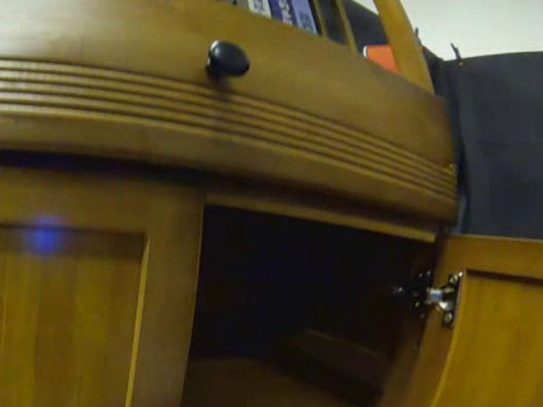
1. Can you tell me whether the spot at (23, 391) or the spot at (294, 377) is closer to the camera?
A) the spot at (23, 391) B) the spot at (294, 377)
A
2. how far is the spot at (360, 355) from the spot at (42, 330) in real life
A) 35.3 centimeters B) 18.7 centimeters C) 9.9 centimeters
A
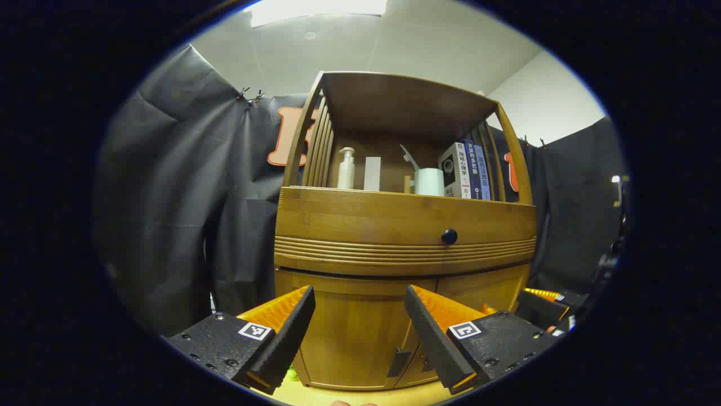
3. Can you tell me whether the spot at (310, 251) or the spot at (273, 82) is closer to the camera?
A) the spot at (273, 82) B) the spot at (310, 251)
B
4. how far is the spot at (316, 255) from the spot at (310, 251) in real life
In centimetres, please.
1.1 centimeters
